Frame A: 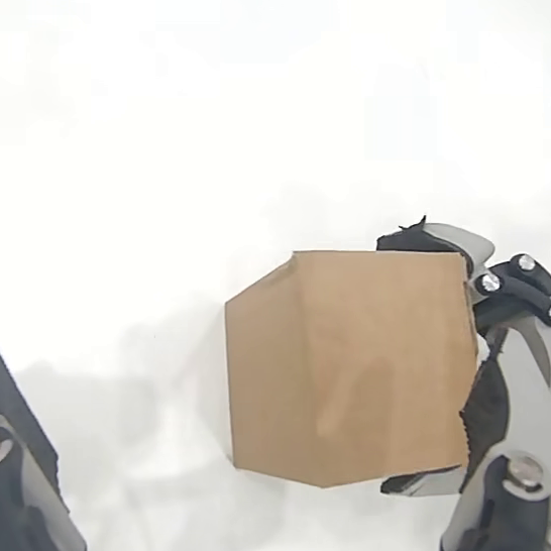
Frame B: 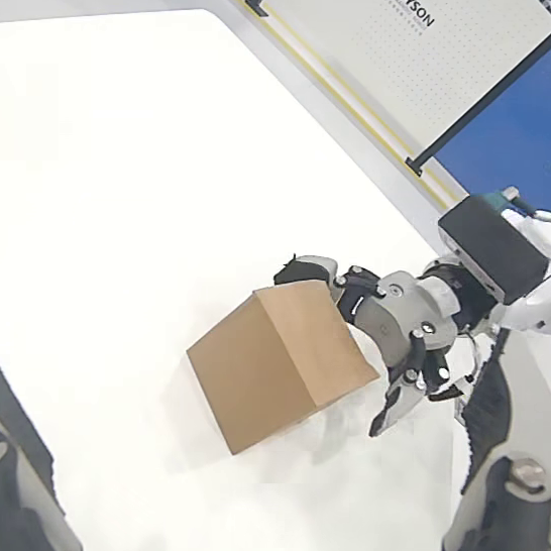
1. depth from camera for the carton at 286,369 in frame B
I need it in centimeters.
28.6 cm.
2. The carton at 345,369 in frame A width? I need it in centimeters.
10.8 cm.
